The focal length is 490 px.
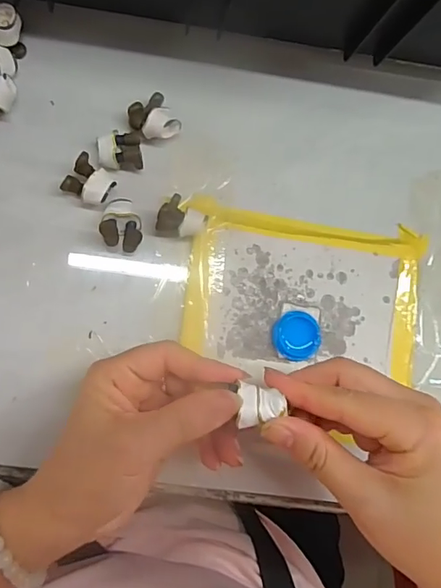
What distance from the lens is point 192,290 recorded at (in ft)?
0.98

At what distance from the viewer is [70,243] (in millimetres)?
287

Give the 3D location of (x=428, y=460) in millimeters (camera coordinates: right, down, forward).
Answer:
(87, 70, 218)

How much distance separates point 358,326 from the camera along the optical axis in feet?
1.05

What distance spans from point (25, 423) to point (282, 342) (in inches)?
6.24

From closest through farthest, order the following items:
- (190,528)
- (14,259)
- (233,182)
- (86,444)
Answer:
(86,444)
(14,259)
(233,182)
(190,528)

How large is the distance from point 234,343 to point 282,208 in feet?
0.30

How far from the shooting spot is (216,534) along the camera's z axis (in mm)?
368

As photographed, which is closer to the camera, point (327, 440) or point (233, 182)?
point (327, 440)

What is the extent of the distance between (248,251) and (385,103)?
0.476ft

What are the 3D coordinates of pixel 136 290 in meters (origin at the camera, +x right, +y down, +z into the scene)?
(-0.052, -0.002, 0.294)

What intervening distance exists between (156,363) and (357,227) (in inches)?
6.48

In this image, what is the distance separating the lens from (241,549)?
372 millimetres

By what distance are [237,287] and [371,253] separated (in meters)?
0.09

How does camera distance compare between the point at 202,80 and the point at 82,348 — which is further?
the point at 202,80

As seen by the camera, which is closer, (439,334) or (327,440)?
(327,440)

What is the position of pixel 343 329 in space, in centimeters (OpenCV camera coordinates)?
(7.7, 2.2, 31.8)

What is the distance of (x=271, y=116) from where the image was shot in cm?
31.7

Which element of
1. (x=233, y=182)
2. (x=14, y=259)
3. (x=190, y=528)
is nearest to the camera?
(x=14, y=259)

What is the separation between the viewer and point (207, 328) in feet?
0.98

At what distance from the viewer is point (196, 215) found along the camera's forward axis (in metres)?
0.28

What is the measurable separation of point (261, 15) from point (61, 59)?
131 mm

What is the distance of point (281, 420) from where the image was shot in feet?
0.78
